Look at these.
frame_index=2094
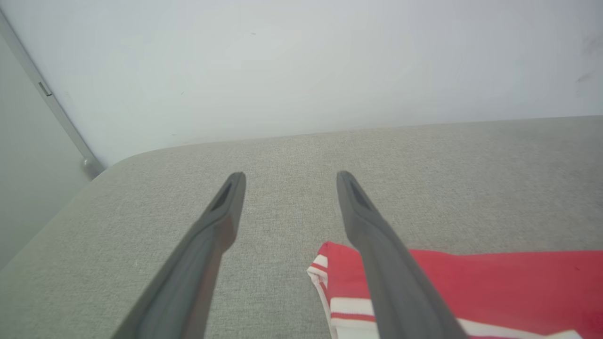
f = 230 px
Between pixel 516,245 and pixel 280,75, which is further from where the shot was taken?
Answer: Pixel 280,75.
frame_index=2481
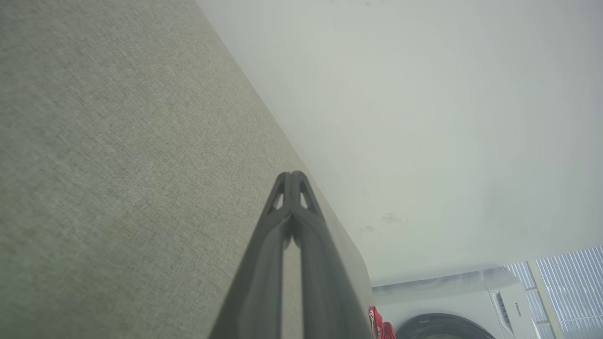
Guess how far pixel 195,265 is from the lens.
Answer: 17.6 centimeters.
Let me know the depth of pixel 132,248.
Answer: 14.1 centimeters.
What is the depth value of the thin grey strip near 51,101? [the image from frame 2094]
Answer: 57.4 centimeters.
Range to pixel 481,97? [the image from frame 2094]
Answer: 59.3 centimeters.
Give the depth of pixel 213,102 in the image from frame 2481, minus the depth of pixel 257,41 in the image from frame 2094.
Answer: -25.5 centimeters.
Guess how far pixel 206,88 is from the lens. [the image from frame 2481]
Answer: 26.0 centimeters.
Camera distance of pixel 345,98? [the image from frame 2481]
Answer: 62.0 centimeters.
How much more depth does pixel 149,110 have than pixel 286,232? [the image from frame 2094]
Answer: 36.6 centimeters.
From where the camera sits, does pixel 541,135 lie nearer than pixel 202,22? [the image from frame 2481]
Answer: No.
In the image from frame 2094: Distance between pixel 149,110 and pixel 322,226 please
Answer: 60.1 centimeters.
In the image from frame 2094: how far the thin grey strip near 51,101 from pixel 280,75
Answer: 61.8 centimeters.
